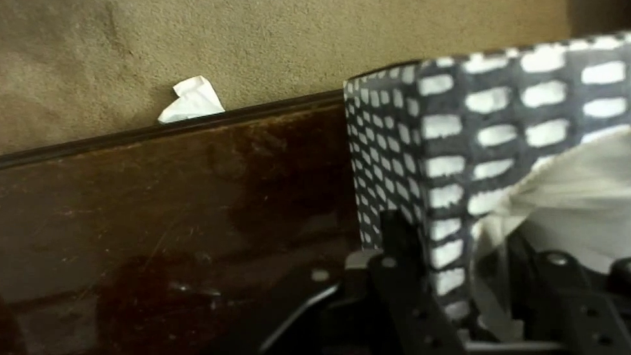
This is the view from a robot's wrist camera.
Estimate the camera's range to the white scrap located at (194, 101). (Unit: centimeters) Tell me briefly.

The white scrap located at (194, 101) is at a depth of 98.5 cm.

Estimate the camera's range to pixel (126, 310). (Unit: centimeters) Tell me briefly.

Pixel (126, 310) is at a depth of 24.5 cm.

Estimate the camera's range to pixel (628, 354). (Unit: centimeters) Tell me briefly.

Pixel (628, 354) is at a depth of 7.6 cm.

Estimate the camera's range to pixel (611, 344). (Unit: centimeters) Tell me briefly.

Pixel (611, 344) is at a depth of 7.9 cm.

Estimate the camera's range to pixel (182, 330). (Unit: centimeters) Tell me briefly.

Pixel (182, 330) is at a depth of 24.9 cm.

